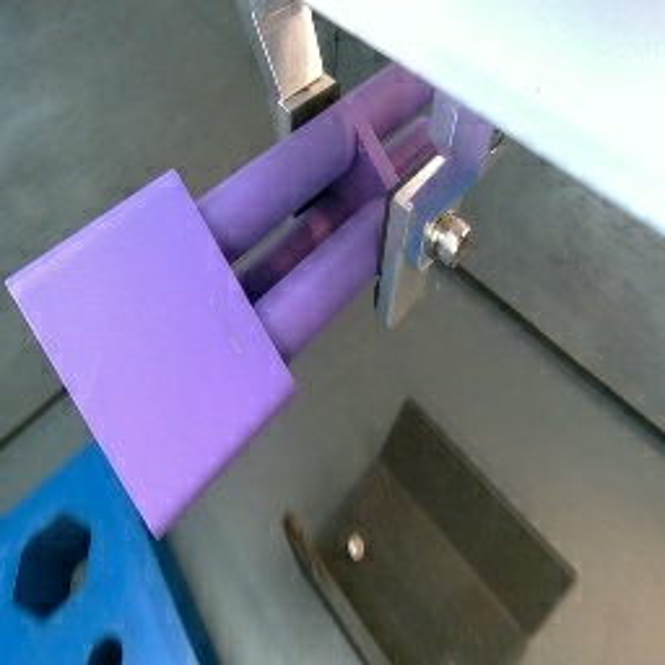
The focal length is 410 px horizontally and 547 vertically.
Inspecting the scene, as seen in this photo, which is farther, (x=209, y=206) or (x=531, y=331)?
(x=531, y=331)

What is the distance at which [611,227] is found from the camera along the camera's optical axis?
0.294 meters

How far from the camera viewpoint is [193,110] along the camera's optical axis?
0.362m

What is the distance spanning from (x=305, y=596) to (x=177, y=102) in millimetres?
317

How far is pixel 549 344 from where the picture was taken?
1.068 feet

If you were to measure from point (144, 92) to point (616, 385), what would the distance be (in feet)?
1.353

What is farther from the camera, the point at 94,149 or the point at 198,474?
the point at 94,149

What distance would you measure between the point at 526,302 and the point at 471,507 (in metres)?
0.144

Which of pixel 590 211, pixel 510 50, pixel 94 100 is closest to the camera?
pixel 510 50

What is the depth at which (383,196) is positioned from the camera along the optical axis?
139mm

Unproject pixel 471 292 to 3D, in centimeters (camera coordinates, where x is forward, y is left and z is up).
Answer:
(35.4, -12.8, 2.8)

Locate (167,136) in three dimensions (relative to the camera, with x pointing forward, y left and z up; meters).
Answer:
(0.353, 0.137, 0.131)

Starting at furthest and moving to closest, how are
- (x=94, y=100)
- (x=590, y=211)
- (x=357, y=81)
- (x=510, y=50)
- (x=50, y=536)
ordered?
(x=357, y=81)
(x=94, y=100)
(x=590, y=211)
(x=50, y=536)
(x=510, y=50)

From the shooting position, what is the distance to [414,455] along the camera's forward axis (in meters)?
0.269

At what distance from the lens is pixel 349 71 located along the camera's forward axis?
0.417 meters

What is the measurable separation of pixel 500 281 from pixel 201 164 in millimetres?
272

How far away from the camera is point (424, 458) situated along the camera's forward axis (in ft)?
0.871

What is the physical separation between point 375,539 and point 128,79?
334 millimetres

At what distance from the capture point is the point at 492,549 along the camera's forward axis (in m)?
0.242

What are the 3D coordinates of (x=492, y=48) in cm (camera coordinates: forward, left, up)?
(6.6, -2.7, 3.5)

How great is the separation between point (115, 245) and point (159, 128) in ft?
0.960

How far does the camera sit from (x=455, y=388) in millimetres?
314

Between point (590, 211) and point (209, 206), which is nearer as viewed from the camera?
point (209, 206)
